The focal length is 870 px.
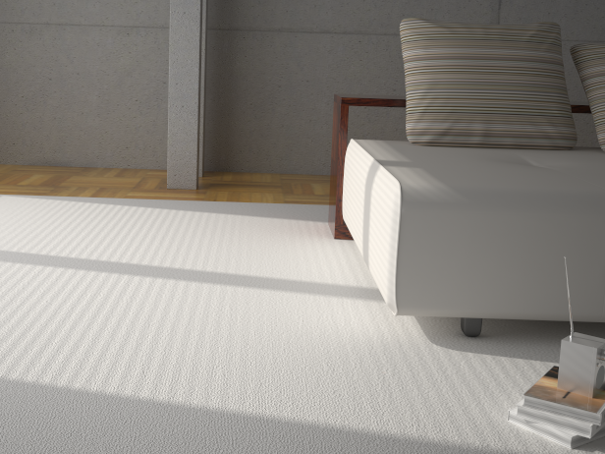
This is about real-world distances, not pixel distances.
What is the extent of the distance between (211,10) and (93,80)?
3.45ft

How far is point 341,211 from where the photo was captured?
14.4ft

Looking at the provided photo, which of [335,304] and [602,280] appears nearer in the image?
[602,280]

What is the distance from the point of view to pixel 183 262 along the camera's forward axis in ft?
12.4

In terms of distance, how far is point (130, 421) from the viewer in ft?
7.12

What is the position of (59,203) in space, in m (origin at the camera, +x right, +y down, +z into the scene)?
(-1.44, -0.14, 5.07)

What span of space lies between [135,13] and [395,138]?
221 cm

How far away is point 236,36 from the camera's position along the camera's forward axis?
21.4 ft

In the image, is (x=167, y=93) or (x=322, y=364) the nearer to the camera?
(x=322, y=364)

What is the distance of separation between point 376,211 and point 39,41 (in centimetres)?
427

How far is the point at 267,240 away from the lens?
4328mm

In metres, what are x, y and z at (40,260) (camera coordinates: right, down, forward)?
(-1.13, 0.15, 3.71)

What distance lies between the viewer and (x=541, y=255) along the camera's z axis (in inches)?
111

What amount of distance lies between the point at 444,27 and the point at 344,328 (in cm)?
187

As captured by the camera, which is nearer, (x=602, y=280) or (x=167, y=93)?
(x=602, y=280)

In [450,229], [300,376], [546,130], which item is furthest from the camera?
[546,130]

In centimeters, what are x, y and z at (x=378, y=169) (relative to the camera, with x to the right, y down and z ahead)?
(28, -22, 325)

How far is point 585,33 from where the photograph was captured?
21.9 ft

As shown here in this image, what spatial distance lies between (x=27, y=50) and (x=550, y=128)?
4.15 meters

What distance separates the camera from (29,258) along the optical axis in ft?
12.3

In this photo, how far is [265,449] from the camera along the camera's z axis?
6.75 ft

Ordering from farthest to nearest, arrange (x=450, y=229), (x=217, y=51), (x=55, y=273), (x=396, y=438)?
(x=217, y=51)
(x=55, y=273)
(x=450, y=229)
(x=396, y=438)

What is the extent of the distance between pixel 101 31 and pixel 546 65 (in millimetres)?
3623
